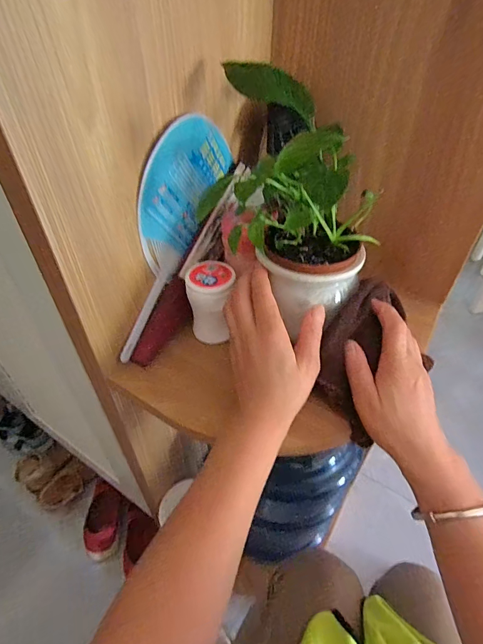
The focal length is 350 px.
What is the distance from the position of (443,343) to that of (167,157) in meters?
1.208

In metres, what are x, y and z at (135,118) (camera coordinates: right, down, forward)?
(-0.088, -0.169, 0.292)

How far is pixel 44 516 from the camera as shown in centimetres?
88.2

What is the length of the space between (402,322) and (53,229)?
0.308 metres

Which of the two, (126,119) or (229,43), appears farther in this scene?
(229,43)

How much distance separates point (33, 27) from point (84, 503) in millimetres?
1034

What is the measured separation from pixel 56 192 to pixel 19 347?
1.893 ft

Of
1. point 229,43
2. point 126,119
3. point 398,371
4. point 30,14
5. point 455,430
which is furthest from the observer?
point 455,430

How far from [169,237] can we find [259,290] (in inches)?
4.89

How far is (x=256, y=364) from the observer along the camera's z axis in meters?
0.307

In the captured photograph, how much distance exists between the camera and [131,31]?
0.866 feet

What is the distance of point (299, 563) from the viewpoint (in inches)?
17.52

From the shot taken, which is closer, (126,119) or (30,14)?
(30,14)

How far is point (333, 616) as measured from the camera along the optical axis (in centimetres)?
38.5

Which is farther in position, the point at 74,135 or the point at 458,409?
the point at 458,409

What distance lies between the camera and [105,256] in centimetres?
31.7

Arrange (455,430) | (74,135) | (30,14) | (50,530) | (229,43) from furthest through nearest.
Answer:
(455,430)
(50,530)
(229,43)
(74,135)
(30,14)

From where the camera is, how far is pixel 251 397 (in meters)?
0.305

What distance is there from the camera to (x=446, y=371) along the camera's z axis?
116.4 cm

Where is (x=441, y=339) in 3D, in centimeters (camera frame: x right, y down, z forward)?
(70.3, 6.1, 124.1)

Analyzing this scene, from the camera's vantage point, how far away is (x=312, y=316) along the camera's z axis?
0.320 m

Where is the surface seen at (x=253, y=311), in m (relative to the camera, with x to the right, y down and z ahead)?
(0.011, -0.010, 0.324)

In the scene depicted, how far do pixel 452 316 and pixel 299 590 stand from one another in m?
1.264
